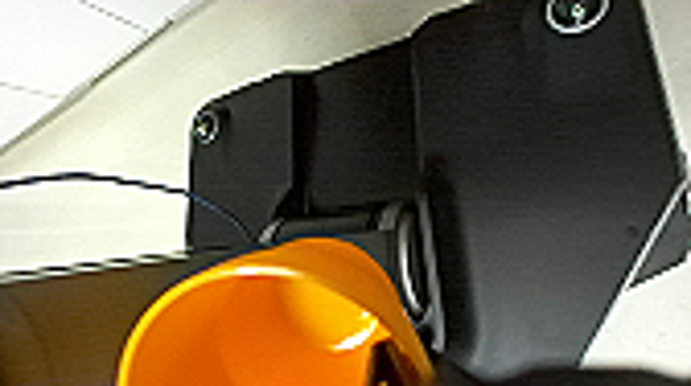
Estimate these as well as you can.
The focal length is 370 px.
the spot at column 475, row 18 camera range (centimeters): 43.3
the spot at column 224, row 355 camera range (centimeters): 15.0
the spot at column 491, row 334 camera range (centimeters): 36.9
the spot at column 425, row 55 camera range (centimeters): 45.3
the spot at column 656, row 117 camera range (centimeters): 33.8
the spot at column 553, row 195 camera range (centimeters): 36.9
